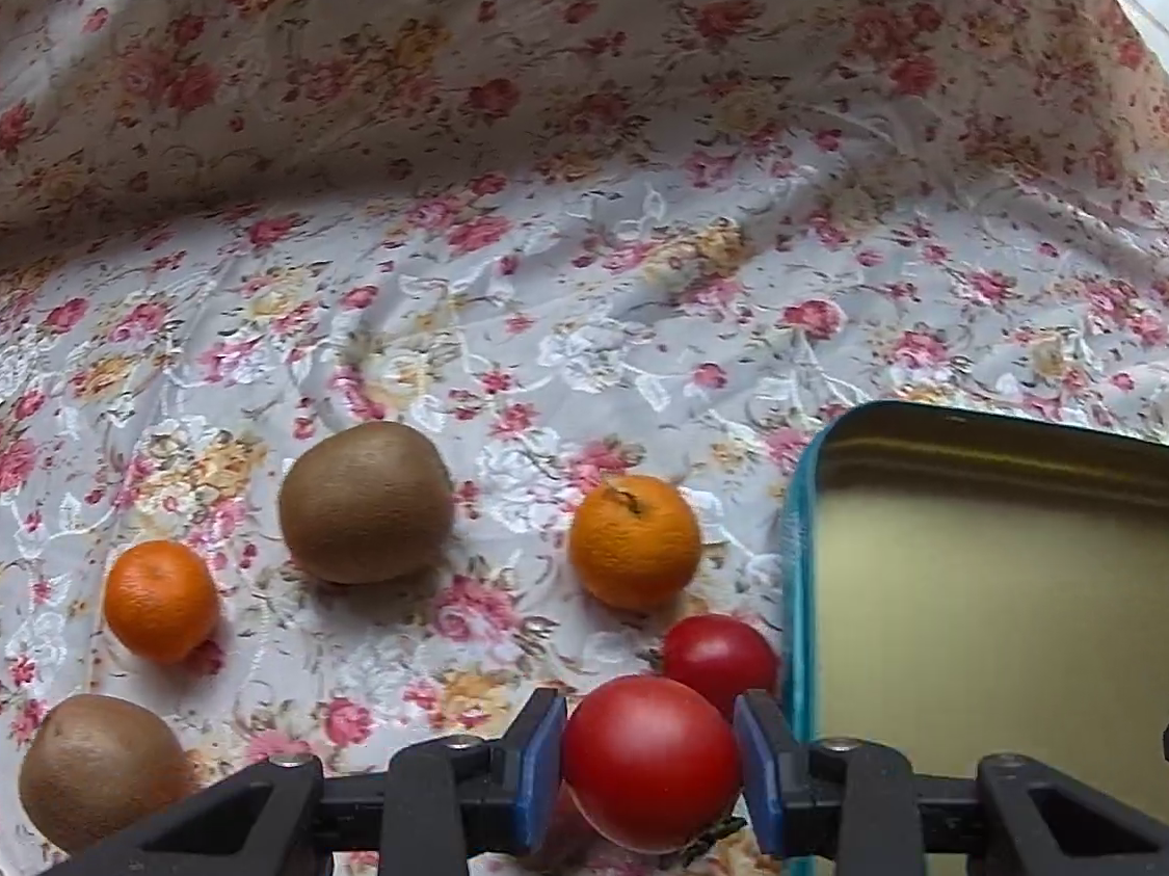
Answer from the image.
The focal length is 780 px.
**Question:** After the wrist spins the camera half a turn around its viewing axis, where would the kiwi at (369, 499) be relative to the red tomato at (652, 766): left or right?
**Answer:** Right.

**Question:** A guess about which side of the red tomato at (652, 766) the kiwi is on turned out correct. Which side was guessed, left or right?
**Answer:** Left.

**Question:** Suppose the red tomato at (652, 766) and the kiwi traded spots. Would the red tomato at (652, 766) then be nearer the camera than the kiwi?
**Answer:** No.

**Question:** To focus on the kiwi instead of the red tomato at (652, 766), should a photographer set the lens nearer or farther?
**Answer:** Farther.

